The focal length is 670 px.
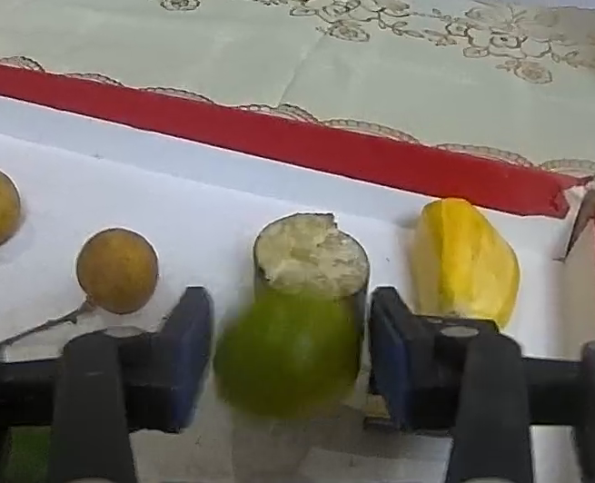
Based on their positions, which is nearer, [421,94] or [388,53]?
[421,94]

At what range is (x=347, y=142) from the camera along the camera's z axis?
25.9 cm

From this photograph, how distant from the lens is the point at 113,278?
0.21 meters

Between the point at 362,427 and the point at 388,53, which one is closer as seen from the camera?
the point at 362,427

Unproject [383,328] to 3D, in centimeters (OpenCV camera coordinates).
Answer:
(1.5, 1.6, 11.9)

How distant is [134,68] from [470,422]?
1.090ft

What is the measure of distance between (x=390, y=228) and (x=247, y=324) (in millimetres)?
137

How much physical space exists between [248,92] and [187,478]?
227 millimetres

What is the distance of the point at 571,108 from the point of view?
370 millimetres

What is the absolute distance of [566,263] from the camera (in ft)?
0.80

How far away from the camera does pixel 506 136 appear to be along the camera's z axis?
0.34 metres

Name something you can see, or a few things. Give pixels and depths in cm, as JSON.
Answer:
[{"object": "yellow wedge", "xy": [463, 262], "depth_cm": 21.4}, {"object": "stem", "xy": [49, 324], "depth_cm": 21.2}, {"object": "round green fruit", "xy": [289, 355], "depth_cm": 13.2}, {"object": "red-rimmed tray", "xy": [221, 122], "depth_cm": 26.7}, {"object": "tablecloth", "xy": [402, 17], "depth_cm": 45.7}]

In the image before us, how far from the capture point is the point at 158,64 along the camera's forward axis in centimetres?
37.0

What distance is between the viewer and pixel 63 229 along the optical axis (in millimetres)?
248

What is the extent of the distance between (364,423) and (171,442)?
5.6cm

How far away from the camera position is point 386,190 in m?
0.26

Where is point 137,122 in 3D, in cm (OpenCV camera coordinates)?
(-6.7, -4.9, 27.5)

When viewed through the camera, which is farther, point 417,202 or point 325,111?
point 325,111
